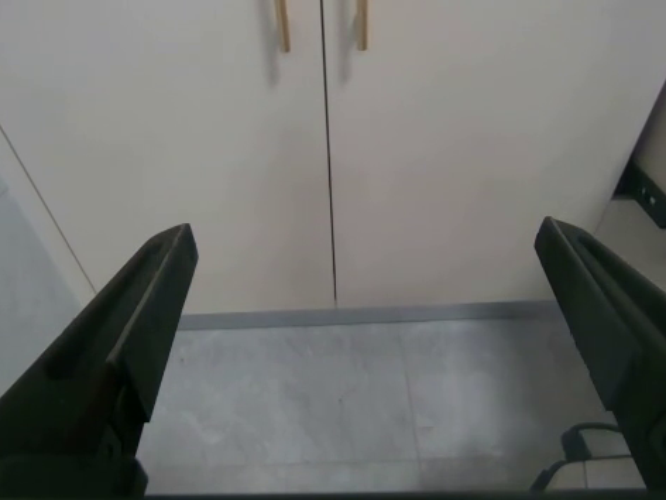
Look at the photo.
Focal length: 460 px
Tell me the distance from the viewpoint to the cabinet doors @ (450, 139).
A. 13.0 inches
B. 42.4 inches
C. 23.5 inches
C
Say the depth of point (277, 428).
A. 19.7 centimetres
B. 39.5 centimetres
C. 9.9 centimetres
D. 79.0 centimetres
D
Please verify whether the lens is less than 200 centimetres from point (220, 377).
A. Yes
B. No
A
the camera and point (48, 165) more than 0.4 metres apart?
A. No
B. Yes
B
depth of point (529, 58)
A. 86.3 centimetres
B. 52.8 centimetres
B
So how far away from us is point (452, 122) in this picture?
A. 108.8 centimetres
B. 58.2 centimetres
B
